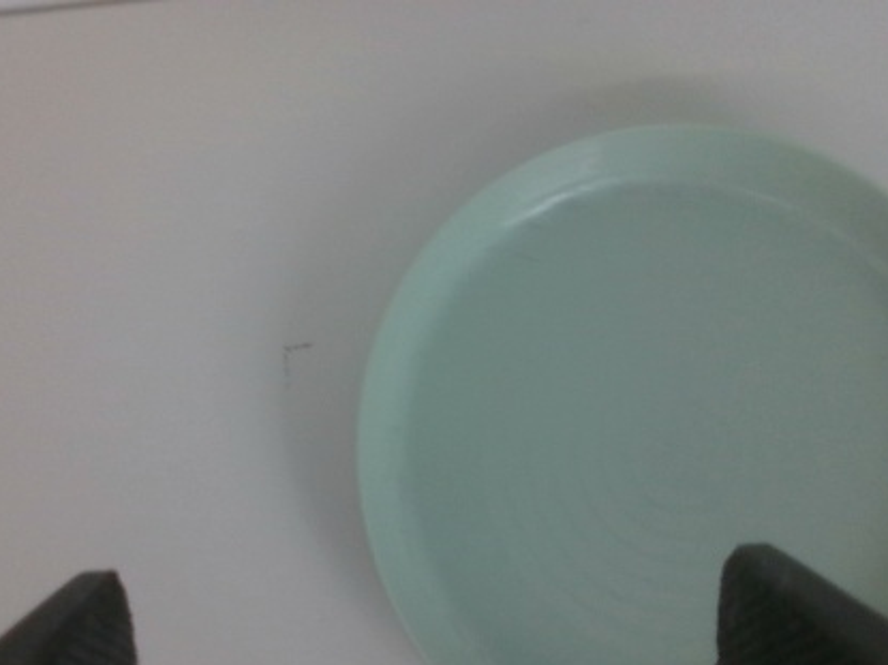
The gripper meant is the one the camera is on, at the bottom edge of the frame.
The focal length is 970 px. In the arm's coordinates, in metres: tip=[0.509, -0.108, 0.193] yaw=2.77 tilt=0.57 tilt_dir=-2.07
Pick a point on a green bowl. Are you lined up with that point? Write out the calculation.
Green bowl: at (692, 430)
Going straight down, the gripper lands at: (381, 609)
Gap right in the picture: about 0.096 m
Gap up in the picture: about 0.049 m
Picture right, in the arm's axes = (cos(yaw), sin(yaw)) = (cos(2.77), sin(2.77)) = (-0.932, 0.363)
Picture up, in the arm's axes = (-sin(yaw), cos(yaw)) = (-0.363, -0.932)
Move = gap right * picture right + gap up * picture up = 0.096 * (-0.932, 0.363) + 0.049 * (-0.363, -0.932) = (-0.107, -0.011) m
New position = tip + move = (0.509, -0.108) + (-0.107, -0.011) = (0.402, -0.119) m
Length of the move = sqrt((-0.107)^2 + (-0.011)^2) = 0.108 m
Lined up (within 0.02 m)? 0.108 >= 0.02, so no
